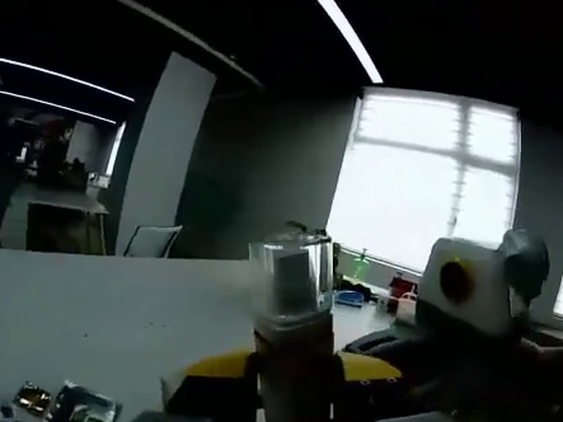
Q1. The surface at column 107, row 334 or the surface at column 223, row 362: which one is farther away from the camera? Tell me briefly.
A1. The surface at column 107, row 334, I'd say.

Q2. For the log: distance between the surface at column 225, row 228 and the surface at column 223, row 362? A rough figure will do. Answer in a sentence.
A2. It's about 337 centimetres.

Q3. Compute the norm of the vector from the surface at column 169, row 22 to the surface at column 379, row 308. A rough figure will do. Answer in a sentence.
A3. The distance is about 309 centimetres.

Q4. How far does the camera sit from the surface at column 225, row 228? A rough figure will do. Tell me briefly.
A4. 339 centimetres.

